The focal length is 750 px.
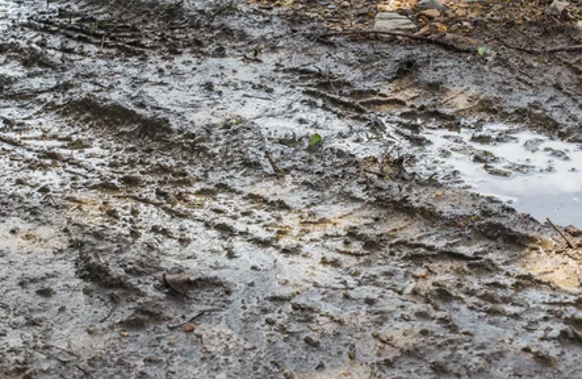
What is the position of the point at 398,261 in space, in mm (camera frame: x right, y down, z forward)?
(405, 269, 2811)

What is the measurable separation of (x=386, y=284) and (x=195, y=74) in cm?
212

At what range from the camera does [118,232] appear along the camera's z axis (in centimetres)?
301

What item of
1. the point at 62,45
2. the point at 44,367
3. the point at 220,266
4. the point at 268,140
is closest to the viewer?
the point at 44,367

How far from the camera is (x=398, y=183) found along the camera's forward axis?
3.27m

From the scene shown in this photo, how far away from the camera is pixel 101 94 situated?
413 cm

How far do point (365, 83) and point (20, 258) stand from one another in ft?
7.01

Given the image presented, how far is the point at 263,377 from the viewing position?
2.29m

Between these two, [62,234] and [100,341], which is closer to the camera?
[100,341]

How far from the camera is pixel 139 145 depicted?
12.1 feet

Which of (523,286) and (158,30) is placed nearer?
(523,286)

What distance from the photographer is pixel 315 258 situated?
2841mm

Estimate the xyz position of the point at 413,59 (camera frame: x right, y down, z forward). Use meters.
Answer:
(0.70, -0.74, 4.31)

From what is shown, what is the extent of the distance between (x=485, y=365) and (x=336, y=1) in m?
3.51

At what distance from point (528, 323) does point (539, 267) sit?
325mm

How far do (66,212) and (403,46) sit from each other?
2.34m

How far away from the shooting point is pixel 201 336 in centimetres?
246

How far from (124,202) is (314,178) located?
2.76 feet

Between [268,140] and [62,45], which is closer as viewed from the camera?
[268,140]

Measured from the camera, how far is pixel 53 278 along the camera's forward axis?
2.74 m

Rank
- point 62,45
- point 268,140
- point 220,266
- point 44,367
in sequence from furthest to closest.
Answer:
1. point 62,45
2. point 268,140
3. point 220,266
4. point 44,367

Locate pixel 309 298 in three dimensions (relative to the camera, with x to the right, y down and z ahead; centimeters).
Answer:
(6, 38, 264)

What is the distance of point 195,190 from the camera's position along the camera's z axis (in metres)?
3.32
